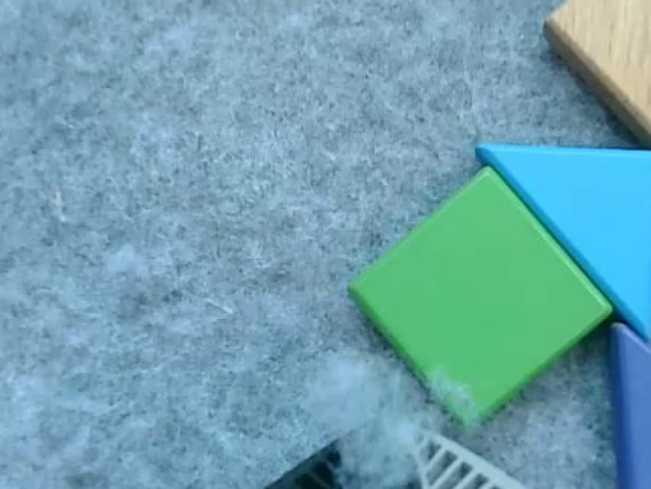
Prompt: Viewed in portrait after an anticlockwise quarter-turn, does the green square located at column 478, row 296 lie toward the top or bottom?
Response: top

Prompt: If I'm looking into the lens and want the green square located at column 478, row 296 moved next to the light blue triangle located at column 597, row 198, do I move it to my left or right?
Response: left

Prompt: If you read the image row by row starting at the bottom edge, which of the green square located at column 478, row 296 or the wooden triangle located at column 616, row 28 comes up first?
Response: the green square

